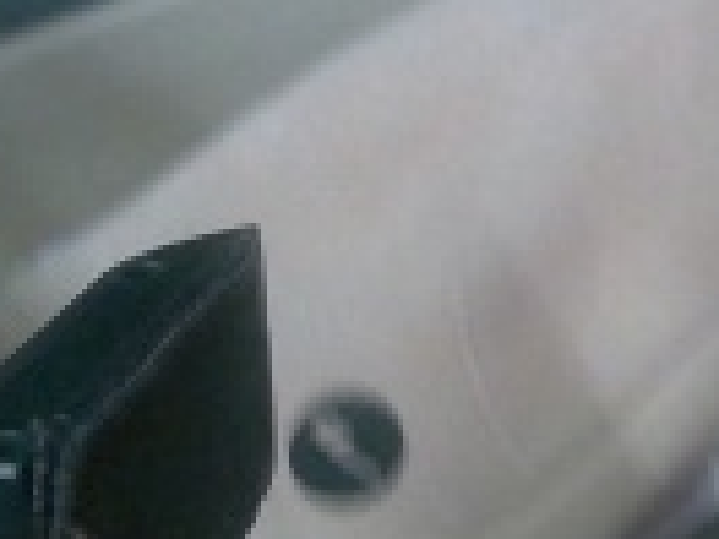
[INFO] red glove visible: no
